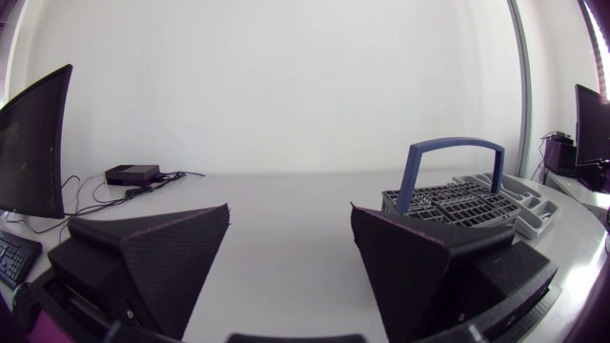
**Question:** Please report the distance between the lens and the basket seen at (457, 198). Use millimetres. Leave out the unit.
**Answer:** 263

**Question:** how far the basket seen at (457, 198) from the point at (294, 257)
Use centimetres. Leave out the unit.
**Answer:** 29.0

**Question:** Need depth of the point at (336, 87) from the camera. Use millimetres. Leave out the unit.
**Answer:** 754

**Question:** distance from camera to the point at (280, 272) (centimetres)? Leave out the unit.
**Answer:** 30.9

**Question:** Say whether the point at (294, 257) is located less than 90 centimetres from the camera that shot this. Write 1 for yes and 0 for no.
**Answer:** 1

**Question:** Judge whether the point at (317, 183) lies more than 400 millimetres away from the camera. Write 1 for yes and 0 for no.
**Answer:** 1

